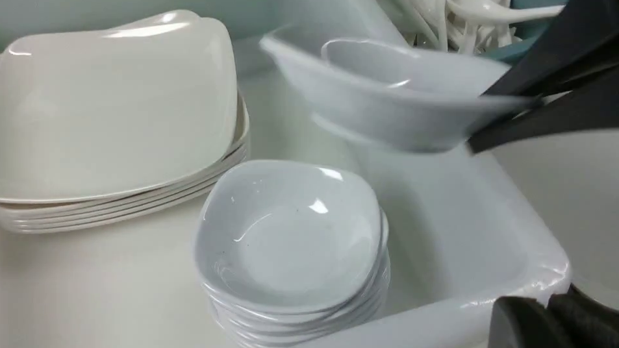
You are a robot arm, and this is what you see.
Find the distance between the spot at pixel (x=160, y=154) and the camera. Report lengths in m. 0.521m.
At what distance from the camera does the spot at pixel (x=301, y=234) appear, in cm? 42.8cm.
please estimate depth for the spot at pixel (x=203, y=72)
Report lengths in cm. 59.2cm.
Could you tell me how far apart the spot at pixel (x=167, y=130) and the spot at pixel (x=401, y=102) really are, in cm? 35.3cm.
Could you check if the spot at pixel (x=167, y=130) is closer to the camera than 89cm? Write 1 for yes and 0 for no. 1
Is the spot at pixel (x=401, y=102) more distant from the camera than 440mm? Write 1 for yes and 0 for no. 0
